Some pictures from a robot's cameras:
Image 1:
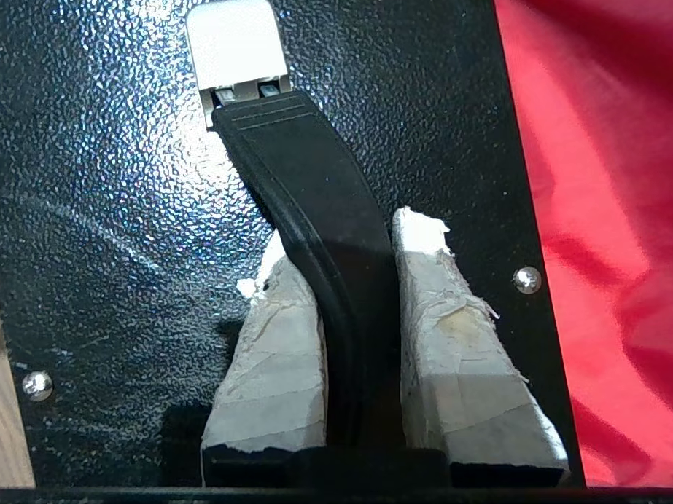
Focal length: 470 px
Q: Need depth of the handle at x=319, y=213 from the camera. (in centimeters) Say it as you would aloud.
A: Twelve centimetres
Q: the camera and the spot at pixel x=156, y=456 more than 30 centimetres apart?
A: No
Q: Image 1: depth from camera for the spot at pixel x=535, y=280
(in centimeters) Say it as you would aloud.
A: Sixteen centimetres
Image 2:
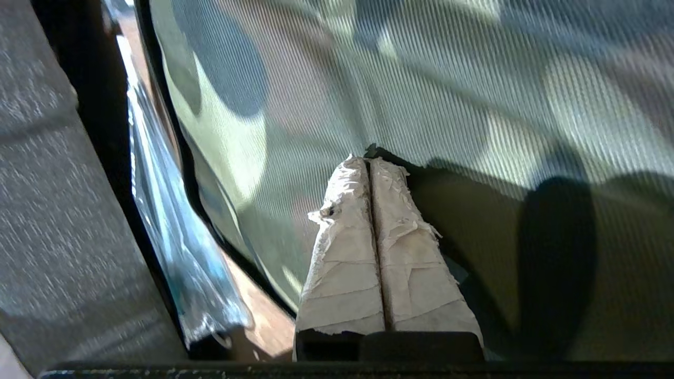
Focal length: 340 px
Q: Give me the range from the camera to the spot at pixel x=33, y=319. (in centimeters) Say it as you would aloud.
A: Fifty-four centimetres
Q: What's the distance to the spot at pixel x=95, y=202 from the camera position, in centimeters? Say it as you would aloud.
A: Fifty-seven centimetres
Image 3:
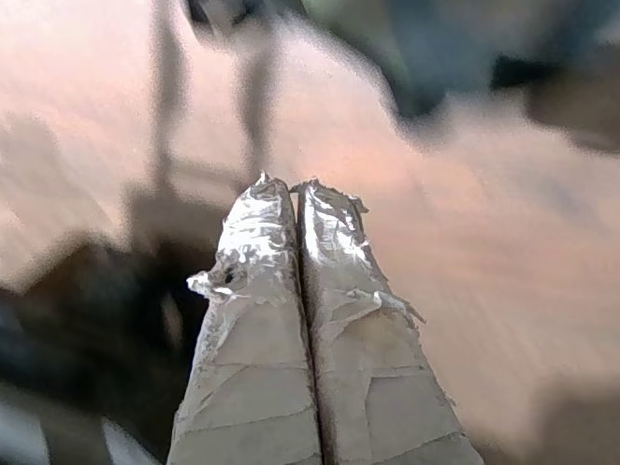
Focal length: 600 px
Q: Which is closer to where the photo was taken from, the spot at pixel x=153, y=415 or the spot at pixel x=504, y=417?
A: The spot at pixel x=153, y=415
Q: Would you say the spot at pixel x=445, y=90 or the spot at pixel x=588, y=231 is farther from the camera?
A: The spot at pixel x=588, y=231
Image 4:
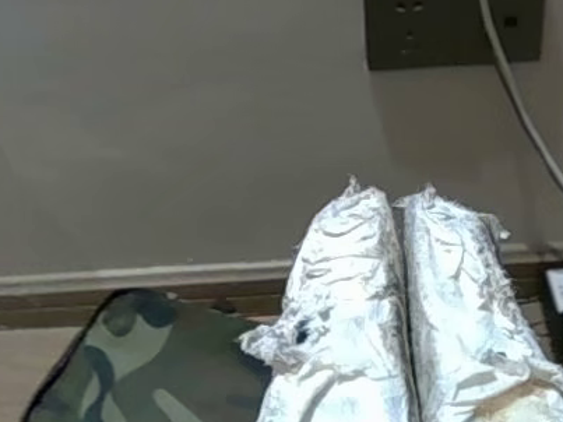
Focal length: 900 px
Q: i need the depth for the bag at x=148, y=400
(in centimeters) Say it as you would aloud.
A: Seventy-nine centimetres
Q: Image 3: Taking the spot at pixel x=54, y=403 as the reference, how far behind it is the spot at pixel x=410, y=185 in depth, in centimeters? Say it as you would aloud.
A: Eleven centimetres
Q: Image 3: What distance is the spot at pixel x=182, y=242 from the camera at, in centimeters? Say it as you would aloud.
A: Sixty-two centimetres
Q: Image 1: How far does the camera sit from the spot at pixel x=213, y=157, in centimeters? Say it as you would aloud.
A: Fifteen centimetres
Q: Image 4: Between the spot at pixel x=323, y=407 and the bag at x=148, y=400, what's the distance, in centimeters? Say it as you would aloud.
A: Seventy-four centimetres
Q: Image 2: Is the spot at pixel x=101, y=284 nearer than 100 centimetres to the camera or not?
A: Yes
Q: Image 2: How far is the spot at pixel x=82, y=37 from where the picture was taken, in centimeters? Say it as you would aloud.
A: Fifty-three centimetres
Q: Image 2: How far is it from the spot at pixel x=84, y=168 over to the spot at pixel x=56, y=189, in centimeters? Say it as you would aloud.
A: Five centimetres
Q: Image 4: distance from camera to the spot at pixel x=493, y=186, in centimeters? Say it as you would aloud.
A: One hundred one centimetres
